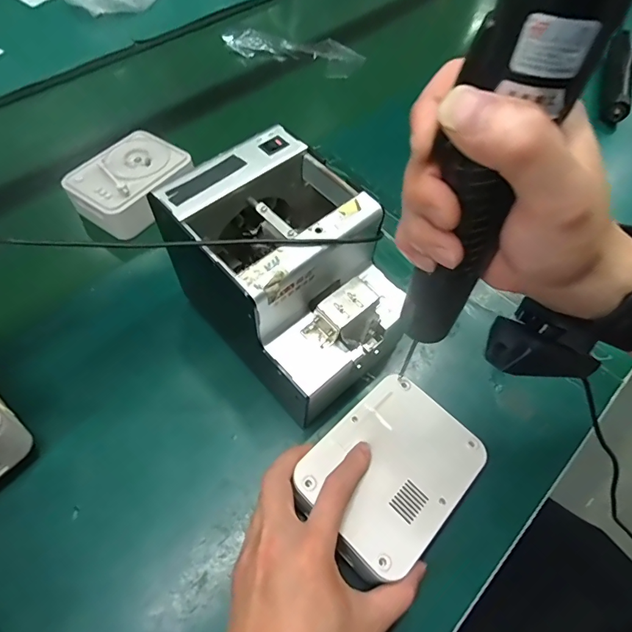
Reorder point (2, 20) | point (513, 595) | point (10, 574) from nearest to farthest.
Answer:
point (10, 574), point (513, 595), point (2, 20)

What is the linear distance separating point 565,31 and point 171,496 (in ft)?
1.209

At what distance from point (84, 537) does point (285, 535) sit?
180 millimetres

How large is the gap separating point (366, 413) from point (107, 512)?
0.219m

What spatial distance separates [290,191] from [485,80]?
231 mm

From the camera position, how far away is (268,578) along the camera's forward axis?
245mm

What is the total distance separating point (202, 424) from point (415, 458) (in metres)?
0.185

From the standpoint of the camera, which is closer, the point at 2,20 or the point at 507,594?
the point at 507,594

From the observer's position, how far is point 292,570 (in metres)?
0.242

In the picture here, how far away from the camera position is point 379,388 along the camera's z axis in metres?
0.350

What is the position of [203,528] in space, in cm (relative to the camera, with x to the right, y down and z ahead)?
(-8.8, 16.7, 33.3)

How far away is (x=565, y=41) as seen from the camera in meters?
0.131

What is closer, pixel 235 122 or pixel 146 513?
pixel 146 513

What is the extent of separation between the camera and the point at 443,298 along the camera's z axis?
0.249 meters

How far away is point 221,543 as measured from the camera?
329 millimetres

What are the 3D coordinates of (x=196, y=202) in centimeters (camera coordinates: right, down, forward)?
(-8.6, -8.1, 30.5)

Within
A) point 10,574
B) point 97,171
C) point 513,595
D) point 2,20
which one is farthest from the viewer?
point 2,20

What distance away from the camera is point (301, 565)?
24.2 cm

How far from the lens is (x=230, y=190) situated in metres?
0.316

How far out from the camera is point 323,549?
0.808 feet

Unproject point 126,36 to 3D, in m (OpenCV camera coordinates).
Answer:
(-0.325, -0.479, 0.728)

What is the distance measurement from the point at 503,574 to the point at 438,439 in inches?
8.63
